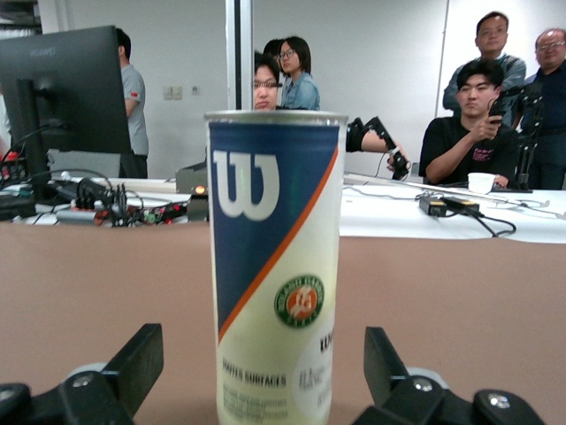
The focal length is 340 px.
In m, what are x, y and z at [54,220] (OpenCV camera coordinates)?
(-0.526, 0.009, 0.773)

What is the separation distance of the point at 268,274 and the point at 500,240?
2.095ft

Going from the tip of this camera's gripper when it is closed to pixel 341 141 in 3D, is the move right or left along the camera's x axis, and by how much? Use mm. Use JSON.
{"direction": "right", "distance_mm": 38}

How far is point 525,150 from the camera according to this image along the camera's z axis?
1.22m

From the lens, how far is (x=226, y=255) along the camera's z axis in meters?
0.17

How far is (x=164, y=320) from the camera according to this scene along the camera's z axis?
36.3cm

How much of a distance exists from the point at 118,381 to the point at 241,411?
0.10 metres

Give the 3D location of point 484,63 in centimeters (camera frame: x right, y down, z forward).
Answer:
(82.3, -63.3, 140.9)

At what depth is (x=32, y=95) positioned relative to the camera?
932mm

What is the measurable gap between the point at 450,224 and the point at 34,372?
0.78 meters

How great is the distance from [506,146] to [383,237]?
1.20 meters

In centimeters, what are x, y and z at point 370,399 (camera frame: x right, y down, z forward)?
(6.6, 14.1, 26.2)

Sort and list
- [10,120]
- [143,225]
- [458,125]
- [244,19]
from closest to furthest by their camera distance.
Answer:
[244,19] → [143,225] → [10,120] → [458,125]

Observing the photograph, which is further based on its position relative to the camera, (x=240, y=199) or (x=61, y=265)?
(x=61, y=265)

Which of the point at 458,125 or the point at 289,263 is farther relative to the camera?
the point at 458,125

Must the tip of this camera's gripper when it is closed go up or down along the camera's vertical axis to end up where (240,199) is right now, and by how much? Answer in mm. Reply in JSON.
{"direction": "up", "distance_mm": 70}

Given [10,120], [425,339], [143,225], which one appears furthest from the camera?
[10,120]

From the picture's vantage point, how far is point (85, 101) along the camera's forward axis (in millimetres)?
905

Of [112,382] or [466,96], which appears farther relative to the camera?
[466,96]

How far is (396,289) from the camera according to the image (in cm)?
44.2

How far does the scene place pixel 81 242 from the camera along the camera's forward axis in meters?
0.61

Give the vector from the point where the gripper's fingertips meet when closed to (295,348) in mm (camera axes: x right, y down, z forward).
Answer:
(16, 6, 13)

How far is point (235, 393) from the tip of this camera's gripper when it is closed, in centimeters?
4.8

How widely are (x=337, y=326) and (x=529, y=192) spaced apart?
117.8cm

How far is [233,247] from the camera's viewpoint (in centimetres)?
16.8

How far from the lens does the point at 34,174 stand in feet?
3.10

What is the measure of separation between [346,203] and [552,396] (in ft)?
2.50
